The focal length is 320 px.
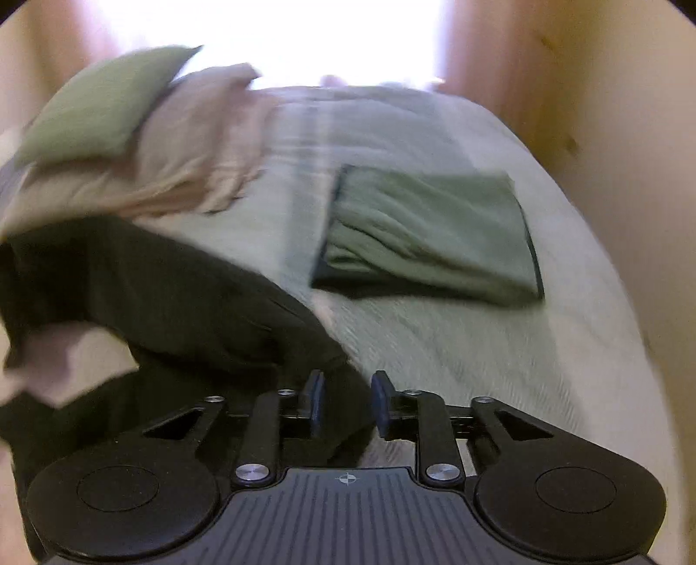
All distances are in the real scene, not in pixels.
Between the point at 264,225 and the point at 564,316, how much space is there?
480 millimetres

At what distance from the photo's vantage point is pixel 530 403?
0.965ft

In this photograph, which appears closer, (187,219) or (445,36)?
(187,219)

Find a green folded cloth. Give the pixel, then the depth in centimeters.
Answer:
[426, 230], 40.1 centimeters

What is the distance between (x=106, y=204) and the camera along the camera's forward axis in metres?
0.512

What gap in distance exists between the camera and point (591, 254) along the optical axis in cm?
42.2

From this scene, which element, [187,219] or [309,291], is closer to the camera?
[309,291]

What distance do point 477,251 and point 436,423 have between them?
1.173 feet

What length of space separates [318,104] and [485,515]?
3.217ft

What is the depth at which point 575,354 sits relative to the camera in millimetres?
320

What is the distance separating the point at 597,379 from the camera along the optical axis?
29.4 cm

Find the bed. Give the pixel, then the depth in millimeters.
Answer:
[457, 348], 352 millimeters

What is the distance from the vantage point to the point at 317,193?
55.9 centimetres

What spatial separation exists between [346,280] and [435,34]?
3.739 feet

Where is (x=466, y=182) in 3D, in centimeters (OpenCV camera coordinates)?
(21.2, -17.6, 46.0)

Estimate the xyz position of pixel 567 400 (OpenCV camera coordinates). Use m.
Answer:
(0.274, 0.127, 0.287)

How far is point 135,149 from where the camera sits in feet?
1.570

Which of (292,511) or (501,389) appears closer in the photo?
(292,511)

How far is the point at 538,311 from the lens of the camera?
0.366 meters
